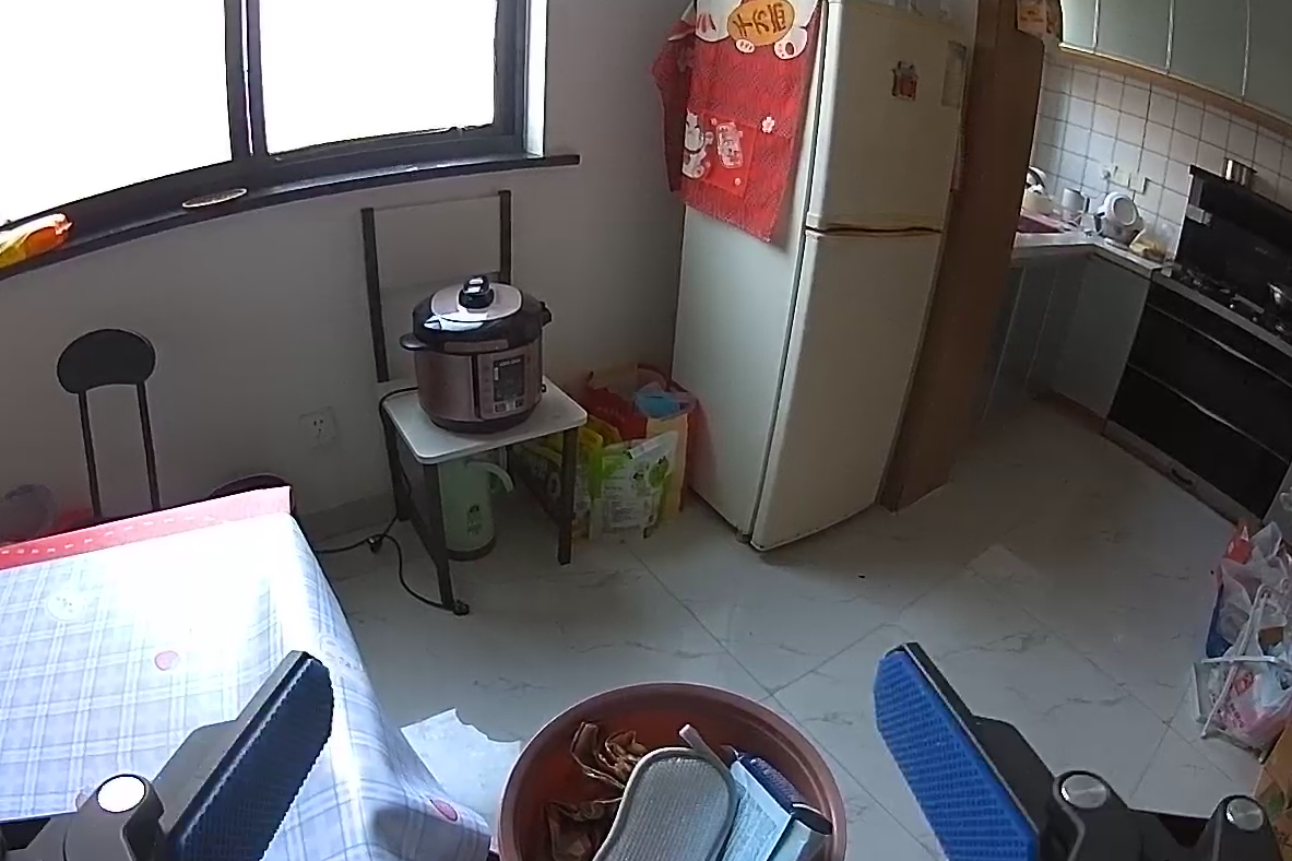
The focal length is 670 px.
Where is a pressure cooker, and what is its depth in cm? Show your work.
Pixel: (472, 341)
Endpoints: (463, 430), (482, 276)
Apparent size = sqrt((482 - 463)^2 + (430 - 276)^2) = 155 px
Physical size ≈ 31.9 cm
Distance from the camera = focal length * physical size / apparent size = 670 * 31.9 / 155 = 137.9 cm
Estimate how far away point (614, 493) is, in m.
1.699
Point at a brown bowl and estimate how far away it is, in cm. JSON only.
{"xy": [545, 775], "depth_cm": 49.3}
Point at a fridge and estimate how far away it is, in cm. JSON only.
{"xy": [799, 335], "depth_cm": 140.0}
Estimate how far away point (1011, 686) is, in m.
1.344
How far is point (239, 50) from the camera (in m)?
1.138
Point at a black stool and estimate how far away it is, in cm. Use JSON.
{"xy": [108, 356], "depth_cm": 104.4}
